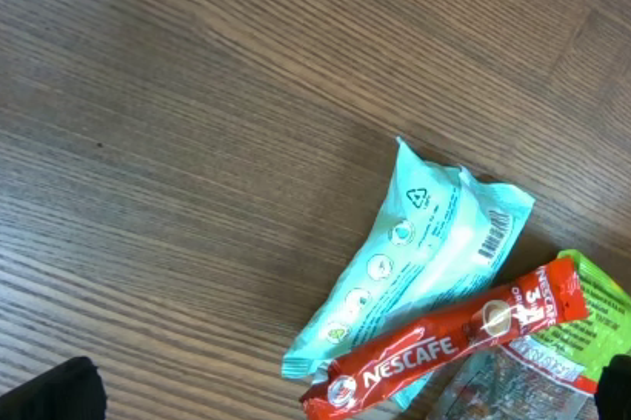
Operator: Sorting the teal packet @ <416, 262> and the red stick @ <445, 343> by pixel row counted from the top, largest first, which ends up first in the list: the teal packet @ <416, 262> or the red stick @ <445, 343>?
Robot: the red stick
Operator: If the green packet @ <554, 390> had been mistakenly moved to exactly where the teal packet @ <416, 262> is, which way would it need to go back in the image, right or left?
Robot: right
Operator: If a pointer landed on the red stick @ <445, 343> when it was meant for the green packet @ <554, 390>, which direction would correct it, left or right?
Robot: right
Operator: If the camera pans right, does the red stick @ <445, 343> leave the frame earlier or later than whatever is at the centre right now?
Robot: later
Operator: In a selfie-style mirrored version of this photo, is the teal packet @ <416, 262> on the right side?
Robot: no
